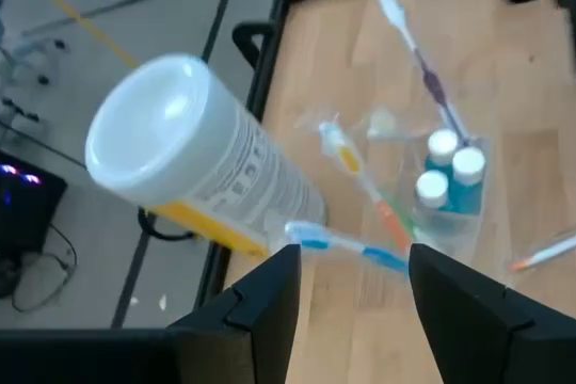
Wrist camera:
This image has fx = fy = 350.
Hit the white cylinder seen at 185,155 from its left side, as seen in the image: would it move toward the picture's middle?
yes
Does nudging the white cap seen at 469,158 toward the left edge of the picture mean closing in on the white cylinder seen at 185,155 sideways?
yes
